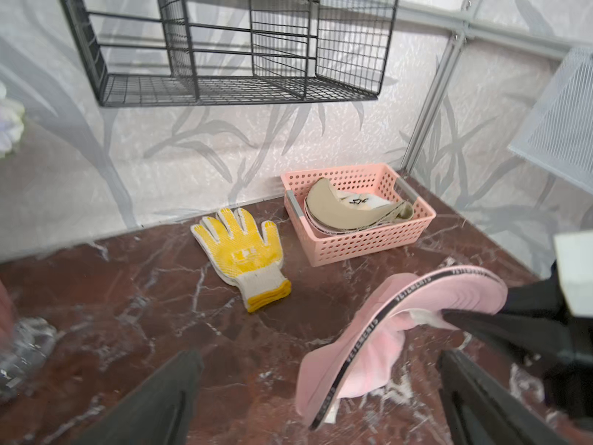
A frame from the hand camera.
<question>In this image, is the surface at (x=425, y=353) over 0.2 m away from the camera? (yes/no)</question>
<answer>yes</answer>
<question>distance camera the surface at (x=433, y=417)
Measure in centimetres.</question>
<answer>32.8 cm</answer>
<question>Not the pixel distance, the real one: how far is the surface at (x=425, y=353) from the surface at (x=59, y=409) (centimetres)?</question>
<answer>48.7 cm</answer>
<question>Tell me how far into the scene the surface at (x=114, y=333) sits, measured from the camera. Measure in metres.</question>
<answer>0.380 m</answer>
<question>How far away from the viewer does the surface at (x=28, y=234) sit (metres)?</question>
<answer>0.470 m</answer>
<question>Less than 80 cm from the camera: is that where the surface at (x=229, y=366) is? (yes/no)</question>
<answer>yes</answer>
